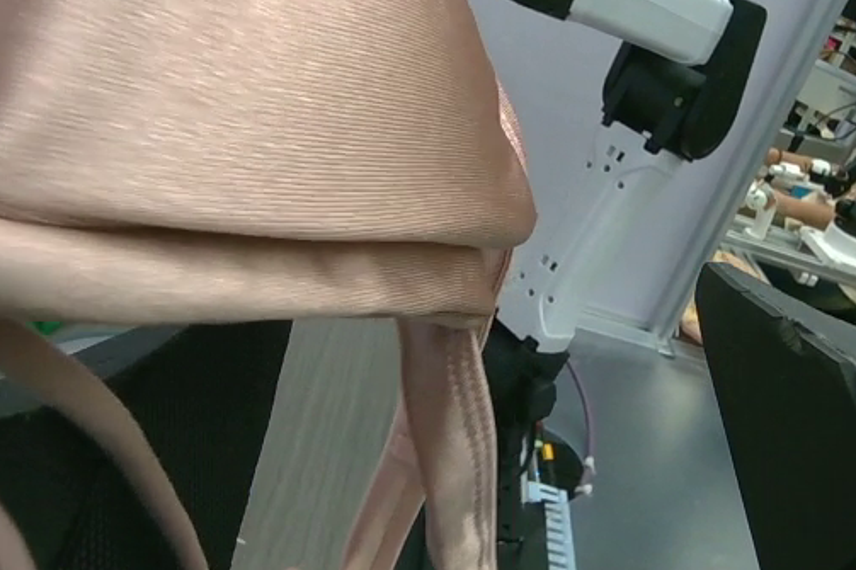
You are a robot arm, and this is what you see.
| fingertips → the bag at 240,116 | 92mm. |
